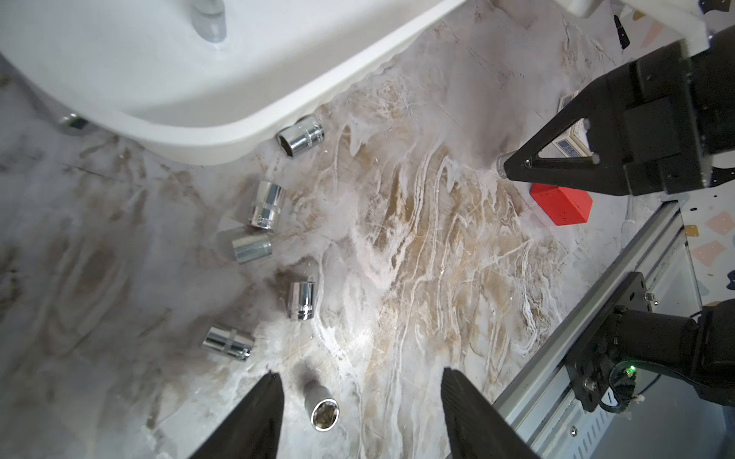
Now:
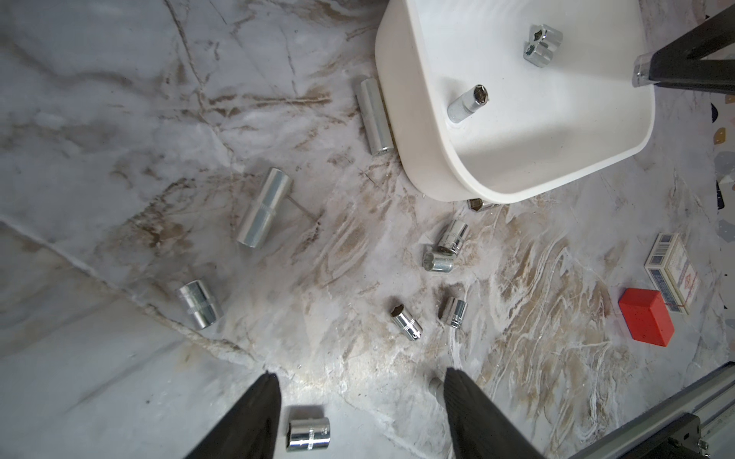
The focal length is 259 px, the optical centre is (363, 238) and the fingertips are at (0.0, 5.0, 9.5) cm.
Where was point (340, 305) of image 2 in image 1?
[111, 364]
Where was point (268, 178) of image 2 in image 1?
out of view
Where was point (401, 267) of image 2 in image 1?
[202, 274]
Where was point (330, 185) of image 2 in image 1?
[11, 206]
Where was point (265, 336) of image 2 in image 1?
out of view
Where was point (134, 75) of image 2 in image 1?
out of view
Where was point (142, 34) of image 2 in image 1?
out of view
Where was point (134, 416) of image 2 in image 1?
out of view
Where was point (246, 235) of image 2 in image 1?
out of view
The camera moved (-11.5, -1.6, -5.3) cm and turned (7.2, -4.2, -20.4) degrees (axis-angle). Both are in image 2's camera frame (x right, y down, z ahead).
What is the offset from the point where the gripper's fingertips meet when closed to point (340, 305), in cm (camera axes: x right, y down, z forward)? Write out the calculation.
Same point in image 1: (111, 364)
Lens distortion: small
With the camera's turn undone = (111, 364) rotated by (-7.2, 4.2, 20.4) degrees = (103, 302)
Disparity in x = 103 - 340 = -237 px
Pixels from centre = 103 - 363 = -260 px
Depth = (focal length * move right - pixels from centre * move ahead) / disparity = (259 * (-11.5) - (-260) * (-5.3)) / (-237) = (-2978.5 - 1378) / (-237) = -4356.5 / (-237) = 18.4 cm
Right of the camera: about -1.7 cm
Down from the camera: about 4.4 cm
Offset = (right, down, depth) - fingertips = (-1.7, 4.4, 18.4) - (0.0, 5.0, 9.5) = (-1.7, -0.6, 8.9) cm
If I closed now, would that point be between the fingertips? no
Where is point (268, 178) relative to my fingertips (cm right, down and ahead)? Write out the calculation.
Same point in image 1: out of view, so can't triangulate
Depth: about 15.5 cm
Right of the camera: about -5.7 cm
Down from the camera: about -3.4 cm
Offset = (right, down, depth) - fingertips = (-5.7, -3.4, 15.5) - (0.0, 5.0, 9.5) = (-5.7, -8.4, 6.0) cm
If I closed now, would that point be between the fingertips? no
